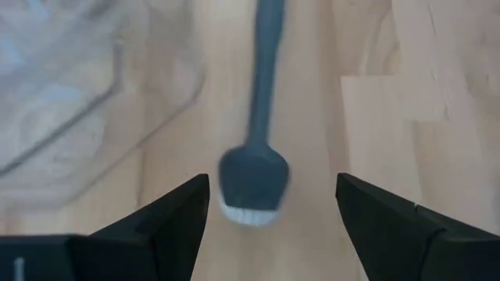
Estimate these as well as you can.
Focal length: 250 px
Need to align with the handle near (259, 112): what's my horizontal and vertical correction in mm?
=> 5 millimetres to the left, 16 millimetres up
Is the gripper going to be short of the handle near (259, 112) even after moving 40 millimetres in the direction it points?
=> Yep
